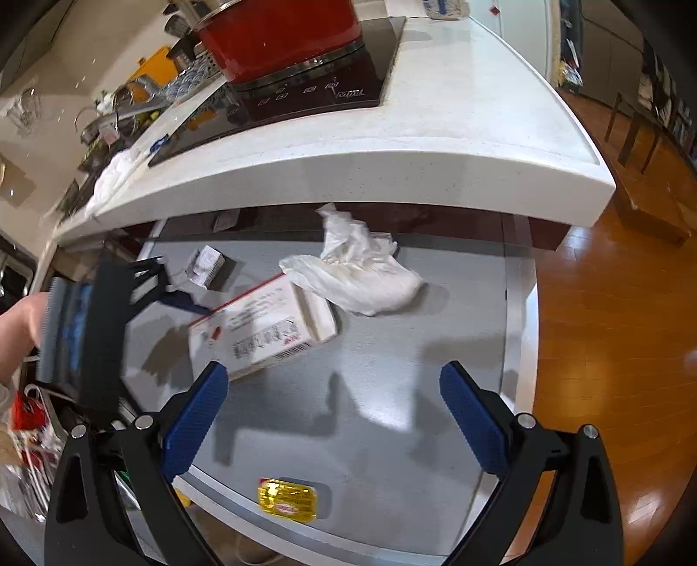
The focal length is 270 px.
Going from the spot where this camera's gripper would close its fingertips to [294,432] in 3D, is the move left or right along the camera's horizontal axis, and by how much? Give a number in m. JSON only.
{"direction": "left", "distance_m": 0.035}

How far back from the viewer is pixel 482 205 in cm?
13.4

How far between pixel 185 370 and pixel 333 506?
0.675 ft

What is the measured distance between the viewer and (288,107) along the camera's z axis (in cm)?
17.8

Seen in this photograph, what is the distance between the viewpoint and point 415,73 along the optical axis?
0.162 metres

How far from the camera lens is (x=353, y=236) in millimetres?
194

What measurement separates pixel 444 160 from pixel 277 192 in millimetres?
113

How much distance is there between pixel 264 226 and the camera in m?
0.297

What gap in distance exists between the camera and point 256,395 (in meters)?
0.219

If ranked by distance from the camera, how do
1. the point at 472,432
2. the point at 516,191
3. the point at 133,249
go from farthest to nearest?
the point at 133,249, the point at 516,191, the point at 472,432

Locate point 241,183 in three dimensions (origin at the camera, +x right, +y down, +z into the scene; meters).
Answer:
(-0.068, -0.080, 0.174)

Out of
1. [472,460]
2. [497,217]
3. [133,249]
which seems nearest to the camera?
[472,460]

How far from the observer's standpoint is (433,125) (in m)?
0.126

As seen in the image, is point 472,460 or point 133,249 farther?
point 133,249

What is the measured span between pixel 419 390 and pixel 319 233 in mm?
178

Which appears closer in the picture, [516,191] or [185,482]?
[516,191]

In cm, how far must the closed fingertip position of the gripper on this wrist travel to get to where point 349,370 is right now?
8.0

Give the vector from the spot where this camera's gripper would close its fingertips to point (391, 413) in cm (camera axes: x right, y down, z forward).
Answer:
(4.0, 5.3, 5.3)

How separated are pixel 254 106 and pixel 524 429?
11.87 inches

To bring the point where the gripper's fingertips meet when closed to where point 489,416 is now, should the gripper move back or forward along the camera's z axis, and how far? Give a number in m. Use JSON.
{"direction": "back", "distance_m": 0.058}

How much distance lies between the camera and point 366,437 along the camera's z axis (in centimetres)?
18.0

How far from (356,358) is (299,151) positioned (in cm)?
15.6

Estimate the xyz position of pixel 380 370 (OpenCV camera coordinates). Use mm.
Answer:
(35, 59, 198)

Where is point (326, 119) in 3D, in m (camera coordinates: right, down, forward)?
(-0.006, -0.121, 0.158)

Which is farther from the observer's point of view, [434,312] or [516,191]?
[434,312]

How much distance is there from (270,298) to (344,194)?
10.9cm

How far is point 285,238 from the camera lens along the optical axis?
11.02 inches
